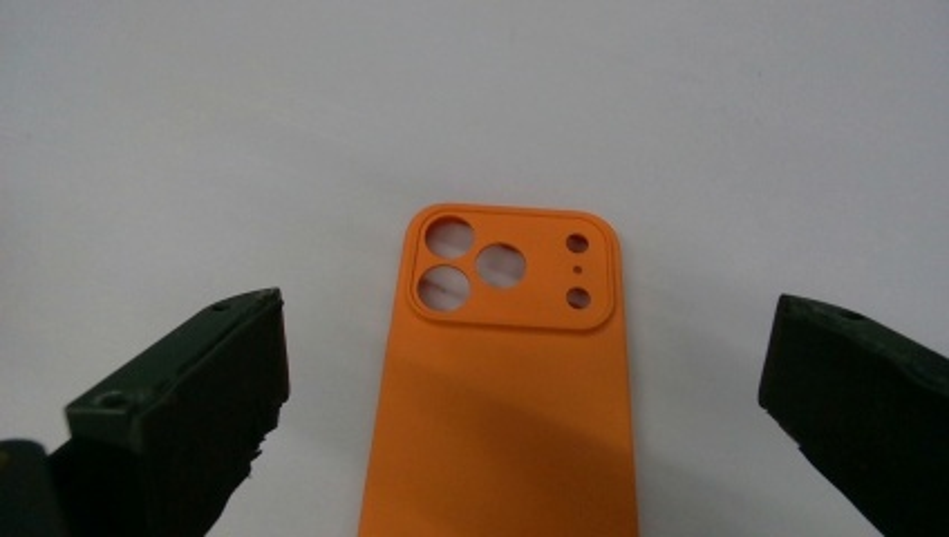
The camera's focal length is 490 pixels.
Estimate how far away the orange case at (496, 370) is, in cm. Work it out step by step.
Physical span ≈ 7.8 cm
Endpoints: (383, 370), (627, 370)
Apparent span = 627 - 383 = 244 px
Depth = focal length * physical span / apparent span = 490 * 7.8 / 244 = 15.7 cm
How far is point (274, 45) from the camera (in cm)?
23.2
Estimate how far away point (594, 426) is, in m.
0.148
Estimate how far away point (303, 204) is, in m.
0.191
